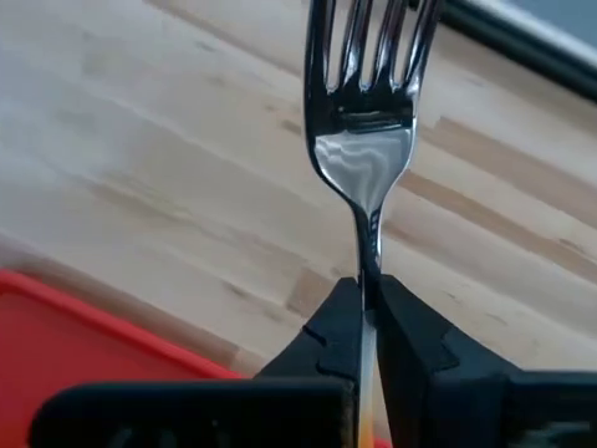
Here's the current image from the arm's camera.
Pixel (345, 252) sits 33.9 cm from the camera.
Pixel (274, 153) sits 34.2 cm from the camera.
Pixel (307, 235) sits 34.0 cm from the camera.
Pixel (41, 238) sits 34.4 cm from the camera.
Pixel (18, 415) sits 33.7 cm from the camera.
